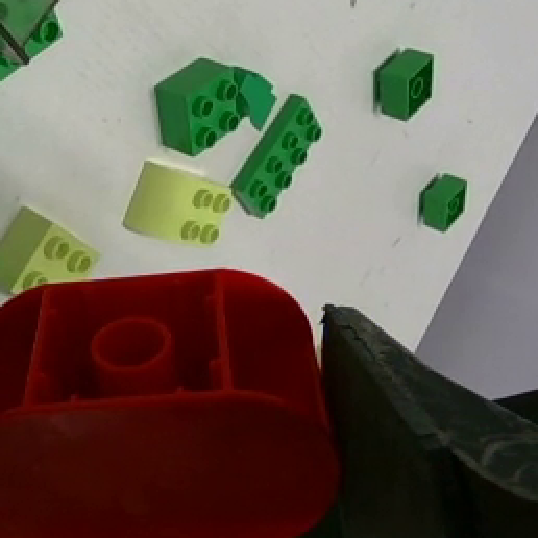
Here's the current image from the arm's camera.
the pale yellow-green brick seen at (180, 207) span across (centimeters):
3.2
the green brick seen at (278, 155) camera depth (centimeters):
44.1
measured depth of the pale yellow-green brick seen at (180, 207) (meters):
0.379
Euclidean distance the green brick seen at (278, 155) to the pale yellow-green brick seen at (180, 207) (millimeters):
87
